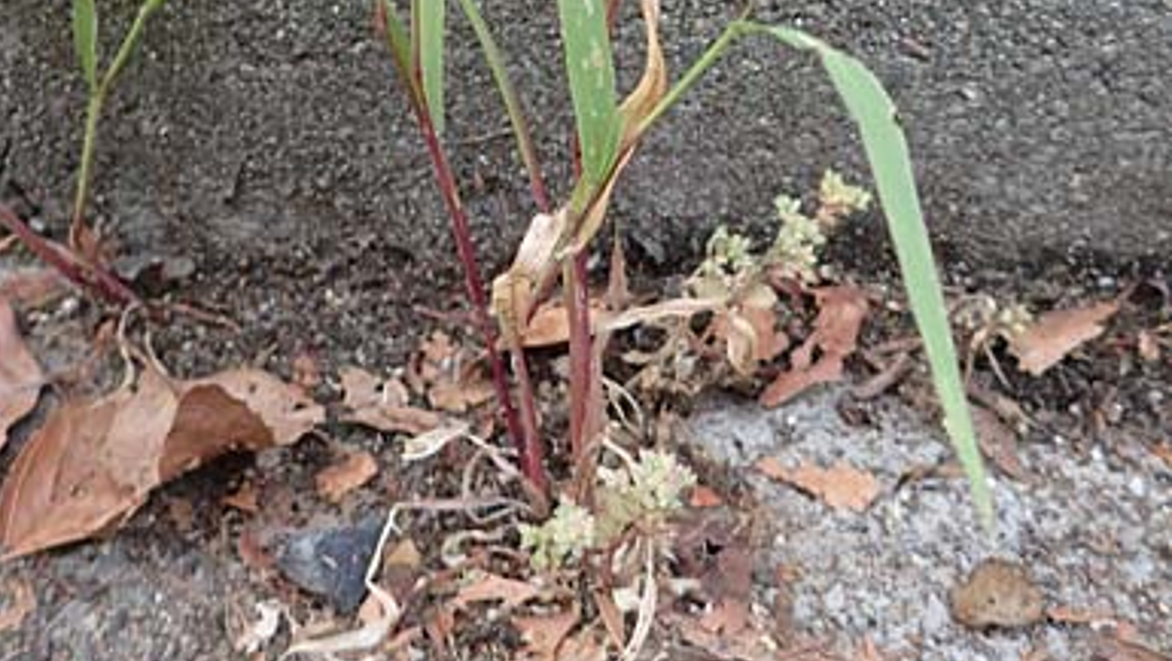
### I'd like to know the width of the reddish stem at column 485, row 315. [inches]
0.1

### The narrow green leaf at column 902, row 236 length? [inches]
2.9

### Need to know how long the reddish stem at column 485, row 315 is before moving on. [inches]
3.0

### please estimate depth for the dried plant debris at column 138, row 449
[inches]
16.6

### Estimate depth: the narrow green leaf at column 902, row 236. [inches]
12.2

